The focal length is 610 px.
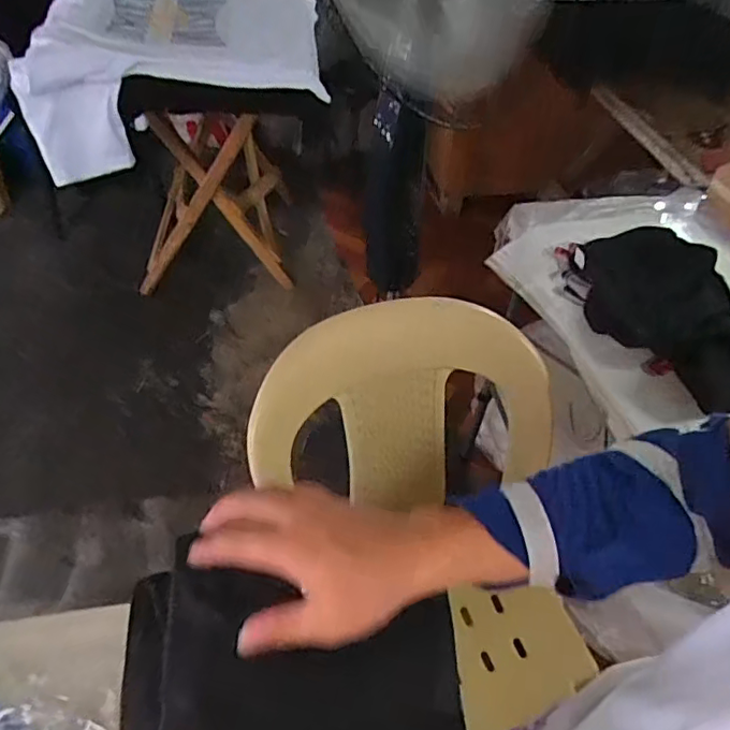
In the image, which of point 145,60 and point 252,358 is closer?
point 145,60

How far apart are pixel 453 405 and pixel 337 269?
2.465 feet

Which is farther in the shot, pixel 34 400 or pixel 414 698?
pixel 34 400

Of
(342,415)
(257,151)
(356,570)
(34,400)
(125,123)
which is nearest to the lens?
(356,570)

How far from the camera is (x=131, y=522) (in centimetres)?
149.6

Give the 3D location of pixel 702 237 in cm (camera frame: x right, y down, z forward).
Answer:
(61.8, -23.3, 109.9)

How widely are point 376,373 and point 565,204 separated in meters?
0.556

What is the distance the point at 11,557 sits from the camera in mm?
1388

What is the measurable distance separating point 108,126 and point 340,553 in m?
1.344

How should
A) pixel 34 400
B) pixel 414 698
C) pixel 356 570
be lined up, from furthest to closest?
pixel 34 400, pixel 414 698, pixel 356 570

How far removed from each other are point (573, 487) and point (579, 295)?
612 millimetres

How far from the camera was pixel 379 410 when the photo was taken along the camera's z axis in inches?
34.60

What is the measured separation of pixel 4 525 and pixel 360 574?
4.485 ft

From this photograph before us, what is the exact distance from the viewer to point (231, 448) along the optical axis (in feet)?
5.626

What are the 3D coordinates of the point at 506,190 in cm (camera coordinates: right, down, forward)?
(63.1, -77.7, 269.0)

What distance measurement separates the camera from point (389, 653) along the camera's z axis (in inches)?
17.80

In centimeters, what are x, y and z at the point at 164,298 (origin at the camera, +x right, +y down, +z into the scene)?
(-75.0, -24.8, 228.5)

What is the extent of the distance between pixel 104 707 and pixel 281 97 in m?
1.244

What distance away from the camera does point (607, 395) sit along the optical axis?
845mm

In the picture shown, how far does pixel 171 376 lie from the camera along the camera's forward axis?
1863mm

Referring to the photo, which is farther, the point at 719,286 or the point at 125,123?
the point at 125,123

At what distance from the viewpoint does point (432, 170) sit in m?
2.435

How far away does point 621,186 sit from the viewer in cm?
252.3
